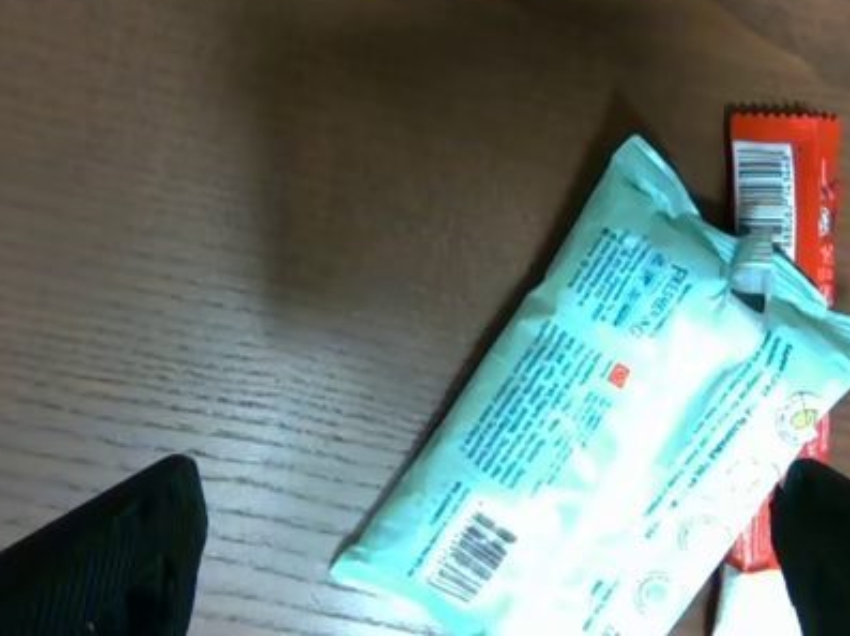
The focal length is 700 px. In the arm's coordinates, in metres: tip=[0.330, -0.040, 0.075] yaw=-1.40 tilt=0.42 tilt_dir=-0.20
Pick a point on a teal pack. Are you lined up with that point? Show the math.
Teal pack: at (628, 425)
Spot straight below the gripper: (427, 359)
Gap right in the image ≈ 0.046 m
Gap up in the image ≈ -0.011 m
Image right, in the arm's axes = (cos(yaw), sin(yaw)) = (cos(-1.40), sin(-1.40)) = (0.170, -0.985)
Image up, in the arm's axes = (-sin(yaw), cos(yaw)) = (0.985, 0.170)
Move = gap right × image right + gap up × image up = 0.046 × (0.170, -0.985) + (-0.011) × (0.985, 0.170) = (-0.003, -0.047) m
Target = tip + move = (0.330, -0.040) + (-0.003, -0.047) = (0.327, -0.087) m
Distance to move = √((-0.003)² + (-0.047)²) = 0.047 m
Lined up (within 0.02 m)? 0.047 ≥ 0.02, so no
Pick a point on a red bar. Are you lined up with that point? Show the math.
Red bar: at (791, 232)
Spot straight below the gripper: (427, 359)
Gap right in the image ≈ 0.092 m
Gap up in the image ≈ 0.034 m
Image right, in the arm's axes = (cos(yaw), sin(yaw)) = (cos(-1.40), sin(-1.40)) = (0.170, -0.985)
Image up, in the arm's axes = (-sin(yaw), cos(yaw)) = (0.985, 0.170)
Move = gap right × image right + gap up × image up = 0.092 × (0.170, -0.985) + 0.034 × (0.985, 0.170) = (0.049, -0.085) m
Target = tip + move = (0.330, -0.040) + (0.049, -0.085) = (0.379, -0.125) m
Distance to move = √(0.049² + (-0.085)²) = 0.098 m
Lined up (within 0.02 m)? 0.098 ≥ 0.02, so no
